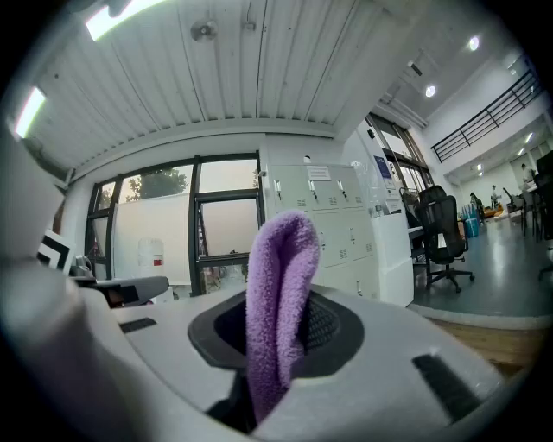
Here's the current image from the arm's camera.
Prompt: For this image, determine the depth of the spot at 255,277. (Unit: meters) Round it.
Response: 0.07

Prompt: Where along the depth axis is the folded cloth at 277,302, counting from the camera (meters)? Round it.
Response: 0.07

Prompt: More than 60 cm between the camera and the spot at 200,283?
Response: yes

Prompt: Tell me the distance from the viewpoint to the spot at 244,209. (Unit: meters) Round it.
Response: 1.77

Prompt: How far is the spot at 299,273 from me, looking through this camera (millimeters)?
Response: 71

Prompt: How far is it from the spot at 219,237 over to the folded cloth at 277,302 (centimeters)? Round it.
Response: 181

